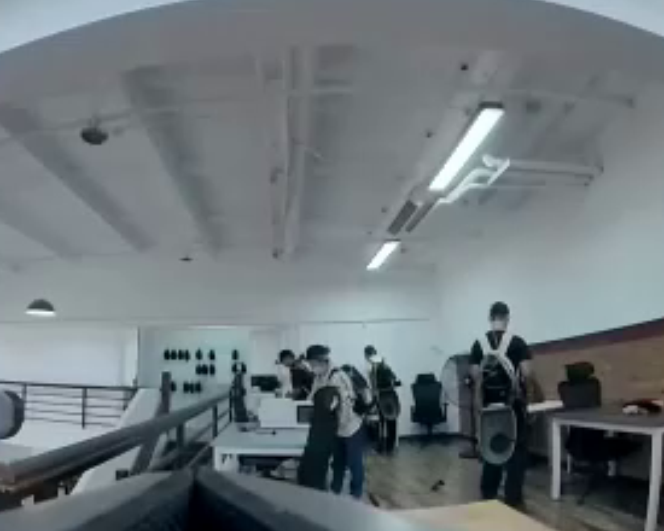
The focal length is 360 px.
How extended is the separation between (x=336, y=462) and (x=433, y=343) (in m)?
3.172

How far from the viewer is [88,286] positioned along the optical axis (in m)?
4.665

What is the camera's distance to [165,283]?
5051 millimetres

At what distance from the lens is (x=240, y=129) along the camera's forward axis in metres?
3.453

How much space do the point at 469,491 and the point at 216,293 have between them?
4.081 meters

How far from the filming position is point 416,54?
2.748 meters

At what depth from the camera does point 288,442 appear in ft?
8.188

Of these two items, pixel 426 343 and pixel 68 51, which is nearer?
pixel 68 51

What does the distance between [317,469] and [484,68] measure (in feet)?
10.220

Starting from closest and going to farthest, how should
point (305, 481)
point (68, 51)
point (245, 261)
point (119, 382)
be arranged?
point (68, 51)
point (305, 481)
point (119, 382)
point (245, 261)

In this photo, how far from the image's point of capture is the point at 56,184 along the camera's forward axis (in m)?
3.577

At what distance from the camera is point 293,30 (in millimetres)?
981

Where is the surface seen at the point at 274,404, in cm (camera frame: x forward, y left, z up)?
(304.0, 45.6, -120.9)

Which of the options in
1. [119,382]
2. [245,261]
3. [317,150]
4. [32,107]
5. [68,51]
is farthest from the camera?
[245,261]

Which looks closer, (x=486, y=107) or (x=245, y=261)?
(x=486, y=107)

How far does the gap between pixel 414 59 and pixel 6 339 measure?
6.276m

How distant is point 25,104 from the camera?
7.935ft

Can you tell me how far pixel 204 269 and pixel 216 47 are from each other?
15.272 ft

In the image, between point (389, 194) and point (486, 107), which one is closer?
point (486, 107)

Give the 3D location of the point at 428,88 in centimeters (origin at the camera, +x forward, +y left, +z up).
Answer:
(310.0, -87.1, 147.2)

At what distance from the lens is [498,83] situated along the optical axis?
293.3cm

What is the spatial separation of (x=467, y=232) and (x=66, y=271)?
616.5 cm

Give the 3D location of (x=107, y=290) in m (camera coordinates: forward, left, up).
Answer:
(4.747, 3.328, -0.354)
